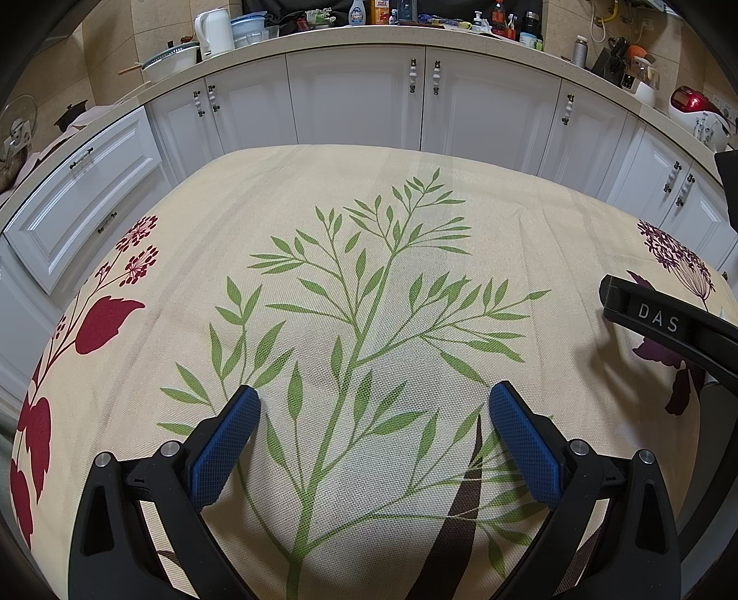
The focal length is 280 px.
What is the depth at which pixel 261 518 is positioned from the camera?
82 mm

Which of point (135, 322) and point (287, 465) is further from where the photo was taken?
point (135, 322)

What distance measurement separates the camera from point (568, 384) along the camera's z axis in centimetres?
11.2

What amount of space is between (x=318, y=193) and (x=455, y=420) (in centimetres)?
18.7

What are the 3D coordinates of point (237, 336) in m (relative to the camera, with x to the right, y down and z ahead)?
(-0.068, 0.014, 0.132)

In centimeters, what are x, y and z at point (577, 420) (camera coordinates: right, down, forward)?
(9.7, 5.2, 10.1)

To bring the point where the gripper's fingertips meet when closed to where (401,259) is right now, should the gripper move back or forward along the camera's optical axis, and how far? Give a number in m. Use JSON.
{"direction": "forward", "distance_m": 0.031}

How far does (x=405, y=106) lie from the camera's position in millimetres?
736

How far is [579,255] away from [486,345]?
0.12 meters

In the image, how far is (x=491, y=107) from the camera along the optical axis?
0.68 m

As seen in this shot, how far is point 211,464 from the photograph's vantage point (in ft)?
0.22

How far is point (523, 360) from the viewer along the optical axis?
0.398 ft

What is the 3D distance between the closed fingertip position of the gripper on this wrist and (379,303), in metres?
0.04

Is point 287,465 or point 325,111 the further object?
point 325,111

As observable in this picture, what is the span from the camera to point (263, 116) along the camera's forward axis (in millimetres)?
796

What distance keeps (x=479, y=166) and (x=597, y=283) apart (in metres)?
0.16

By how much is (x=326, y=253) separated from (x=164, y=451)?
134 millimetres

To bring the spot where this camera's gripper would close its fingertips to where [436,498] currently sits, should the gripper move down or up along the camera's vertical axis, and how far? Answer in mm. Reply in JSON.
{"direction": "down", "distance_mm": 37}

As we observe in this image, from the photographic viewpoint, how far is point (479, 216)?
18.7cm

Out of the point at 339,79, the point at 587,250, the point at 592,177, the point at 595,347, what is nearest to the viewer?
the point at 595,347

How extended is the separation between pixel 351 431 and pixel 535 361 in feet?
0.30

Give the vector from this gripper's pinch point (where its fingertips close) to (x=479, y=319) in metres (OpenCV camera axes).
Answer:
(0.054, -0.030, 0.005)

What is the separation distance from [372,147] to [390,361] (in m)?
0.24

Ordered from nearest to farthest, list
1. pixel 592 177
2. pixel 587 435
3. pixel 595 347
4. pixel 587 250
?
pixel 587 435, pixel 595 347, pixel 587 250, pixel 592 177

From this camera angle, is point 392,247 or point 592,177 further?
point 592,177

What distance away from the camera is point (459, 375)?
0.390 ft

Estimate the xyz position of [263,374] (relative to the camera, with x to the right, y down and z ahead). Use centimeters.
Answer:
(-5.0, 2.9, 12.0)
